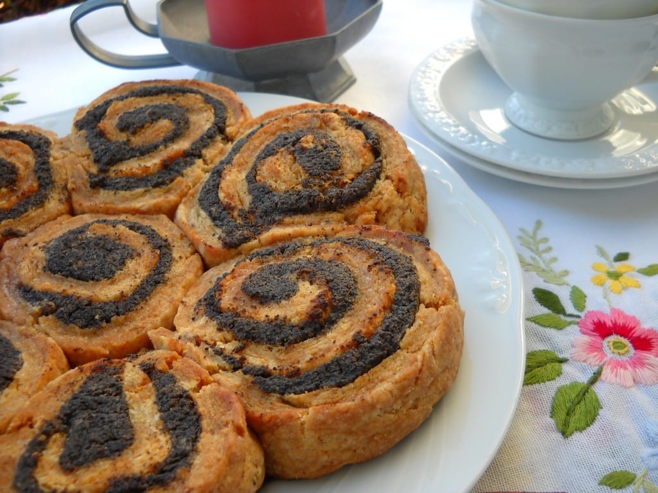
the baked pastry dough seen at (328, 341) grasp width - 3.2 inches.
the baked pastry dough seen at (328, 341) distance from the swirl of poppy seed filling seen at (340, 305) - 0.5 inches.
true length of the swirl of poppy seed filling seen at (340, 305) - 2.2 inches.
the swirl of poppy seed filling seen at (340, 305) camera range - 10.4 inches.
